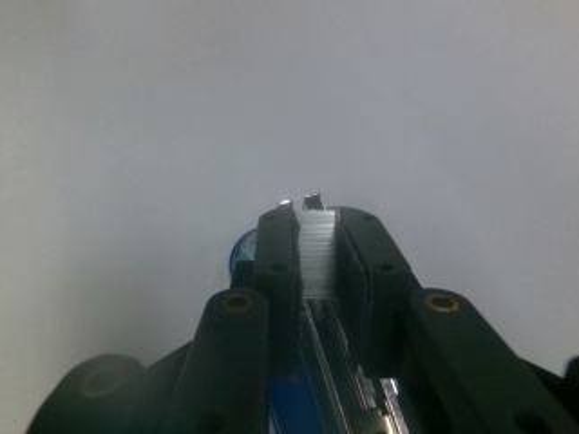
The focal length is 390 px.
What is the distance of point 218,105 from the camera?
7.45 inches

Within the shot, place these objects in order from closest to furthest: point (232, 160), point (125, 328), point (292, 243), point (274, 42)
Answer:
point (292, 243) → point (125, 328) → point (232, 160) → point (274, 42)

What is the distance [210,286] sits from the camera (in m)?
0.155

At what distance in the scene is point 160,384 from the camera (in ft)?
0.197

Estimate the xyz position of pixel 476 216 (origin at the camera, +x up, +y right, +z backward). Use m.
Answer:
(0.000, 0.078, -0.165)

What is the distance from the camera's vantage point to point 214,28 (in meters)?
0.209

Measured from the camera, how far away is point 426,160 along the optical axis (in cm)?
17.6

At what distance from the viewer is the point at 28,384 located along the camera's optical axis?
142mm

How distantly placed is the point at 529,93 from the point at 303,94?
0.107 meters

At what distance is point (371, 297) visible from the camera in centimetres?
7.4

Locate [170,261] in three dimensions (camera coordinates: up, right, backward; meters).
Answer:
(-0.018, -0.048, -0.160)

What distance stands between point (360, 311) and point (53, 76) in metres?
0.204

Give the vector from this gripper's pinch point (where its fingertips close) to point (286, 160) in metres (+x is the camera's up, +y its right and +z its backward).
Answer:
(0.032, -0.007, -0.064)

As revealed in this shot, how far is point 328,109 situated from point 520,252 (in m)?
0.102

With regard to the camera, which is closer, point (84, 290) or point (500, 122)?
point (84, 290)

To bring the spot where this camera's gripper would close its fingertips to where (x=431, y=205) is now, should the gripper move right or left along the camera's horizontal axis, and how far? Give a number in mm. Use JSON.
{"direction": "right", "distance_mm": 54}

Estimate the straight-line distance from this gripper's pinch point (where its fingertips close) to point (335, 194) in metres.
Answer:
0.061

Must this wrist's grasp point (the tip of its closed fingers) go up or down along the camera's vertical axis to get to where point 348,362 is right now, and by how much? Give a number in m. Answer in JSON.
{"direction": "down", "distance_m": 0.028}

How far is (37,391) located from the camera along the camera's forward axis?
0.141 metres

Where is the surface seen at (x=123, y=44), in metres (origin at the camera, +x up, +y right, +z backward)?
(0.092, -0.088, -0.206)

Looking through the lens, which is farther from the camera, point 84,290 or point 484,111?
point 484,111

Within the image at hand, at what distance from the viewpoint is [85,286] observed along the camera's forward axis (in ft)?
0.512

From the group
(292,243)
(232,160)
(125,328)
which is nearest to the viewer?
(292,243)

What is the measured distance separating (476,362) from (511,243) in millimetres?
123

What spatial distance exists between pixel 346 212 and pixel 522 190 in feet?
0.352

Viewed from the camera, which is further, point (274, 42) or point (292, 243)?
point (274, 42)

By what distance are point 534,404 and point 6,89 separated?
245 millimetres
